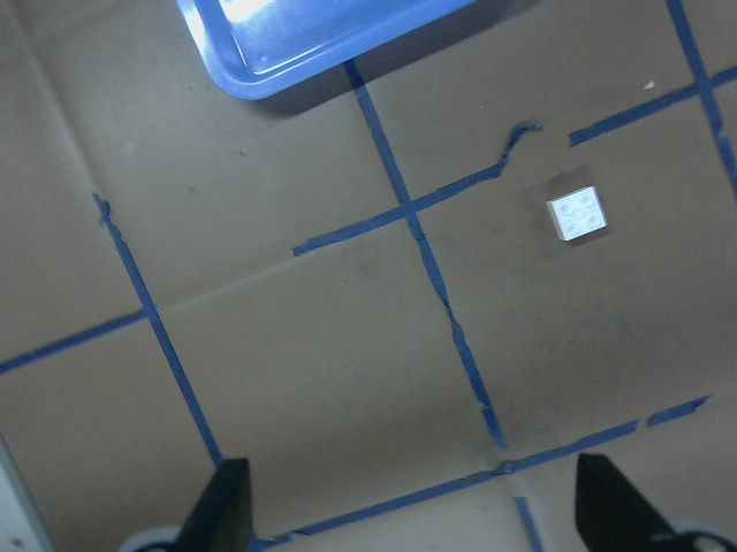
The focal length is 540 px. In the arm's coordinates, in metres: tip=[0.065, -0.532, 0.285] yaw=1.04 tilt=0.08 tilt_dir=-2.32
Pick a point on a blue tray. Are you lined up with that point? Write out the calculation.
Blue tray: at (259, 46)
Spot straight below the gripper: (412, 312)
Gap right in the image ≈ -0.118 m
Gap up in the image ≈ 0.218 m
Image right, in the arm's axes = (cos(yaw), sin(yaw)) = (cos(1.04), sin(1.04)) = (0.506, 0.862)
Image up, in the arm's axes = (-sin(yaw), cos(yaw)) = (-0.862, 0.506)
Move = gap right * image right + gap up * image up = -0.118 * (0.506, 0.862) + 0.218 * (-0.862, 0.506) = (-0.248, 0.009) m
Target = tip + move = (0.065, -0.532) + (-0.248, 0.009) = (-0.183, -0.523) m
Length of the move = sqrt((-0.248)^2 + 0.009^2) = 0.248 m
Lined up (within 0.02 m)? 0.248 >= 0.02, so no
